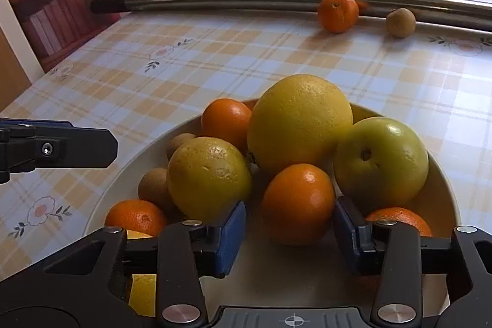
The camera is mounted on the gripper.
Operator: If someone denied that the kiwi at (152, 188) is farther from the camera than the tangerine at (337, 11), would they be wrong or right?
Robot: right
Operator: Scanning the photo from the right edge inward, does the green apple show up earlier than the kiwi?
Robot: yes
Operator: Which has less clearance from the photo's top edge, the kiwi or the tangerine at (337, 11)?
Robot: the tangerine
Operator: After a horizontal flip of this frame, like a selfie preview, where would the kiwi appear: right or left?
Robot: right
Operator: Suppose scene points in front of the lens get negative z values. Which object's z is the minimum of the two, the green apple or the tangerine at (337, 11)?
Robot: the tangerine
